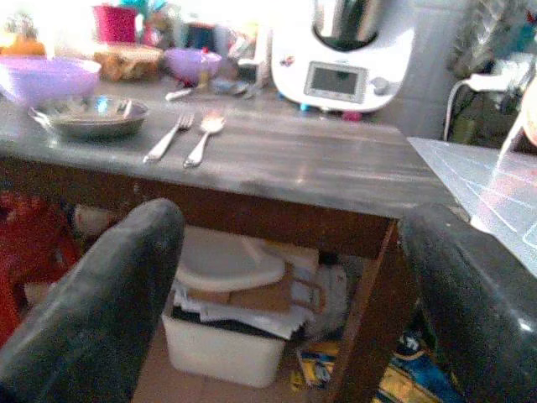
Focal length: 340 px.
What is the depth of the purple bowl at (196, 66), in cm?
79.8
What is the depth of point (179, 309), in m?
0.817
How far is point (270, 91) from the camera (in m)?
0.865
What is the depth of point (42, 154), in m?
0.392
